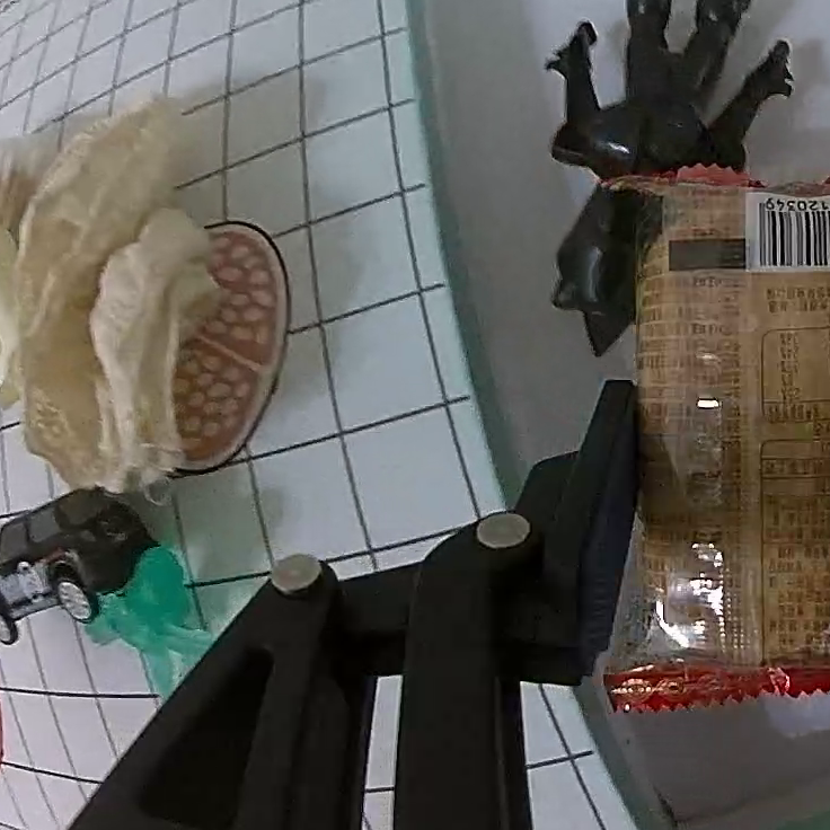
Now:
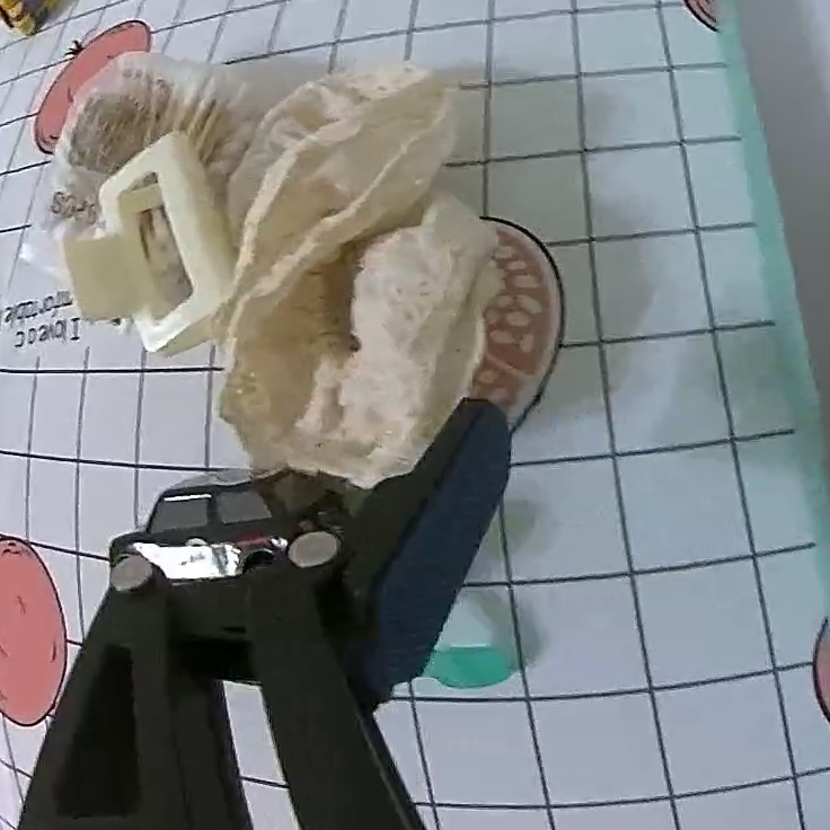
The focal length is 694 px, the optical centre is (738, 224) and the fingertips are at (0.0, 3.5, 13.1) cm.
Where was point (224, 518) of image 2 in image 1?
[35, 540]
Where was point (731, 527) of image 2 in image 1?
[455, 492]
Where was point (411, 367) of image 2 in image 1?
[119, 375]
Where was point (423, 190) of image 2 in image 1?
[141, 210]
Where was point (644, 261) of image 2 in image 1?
[355, 234]
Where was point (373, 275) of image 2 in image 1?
[101, 298]
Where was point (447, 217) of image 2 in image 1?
[158, 230]
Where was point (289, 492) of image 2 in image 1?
[73, 508]
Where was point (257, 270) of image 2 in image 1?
[27, 314]
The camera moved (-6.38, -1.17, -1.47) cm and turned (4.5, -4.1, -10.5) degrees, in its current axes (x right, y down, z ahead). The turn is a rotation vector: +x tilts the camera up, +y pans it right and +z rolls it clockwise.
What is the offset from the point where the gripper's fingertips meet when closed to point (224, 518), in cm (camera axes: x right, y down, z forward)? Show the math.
In image 1: (35, 540)
Lens distortion: too large to triangulate
Depth by eye ≈ 10.6 cm
Right of the camera ≈ -10.8 cm
Down from the camera ≈ 6.2 cm
Offset = (right, down, depth) − fingertips = (-10.8, 6.2, 10.6) − (0.0, 3.5, 13.1) = (-10.8, 2.7, -2.5) cm
Between the fingers? no
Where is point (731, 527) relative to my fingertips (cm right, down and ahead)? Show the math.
In image 1: (455, 492)
Lens distortion: too large to triangulate
Depth by eye ≈ 15.4 cm
Right of the camera ≈ -0.2 cm
Down from the camera ≈ 7.2 cm
Offset = (right, down, depth) − fingertips = (-0.2, 7.2, 15.4) − (0.0, 3.5, 13.1) = (-0.2, 3.7, 2.3) cm
Between the fingers? no
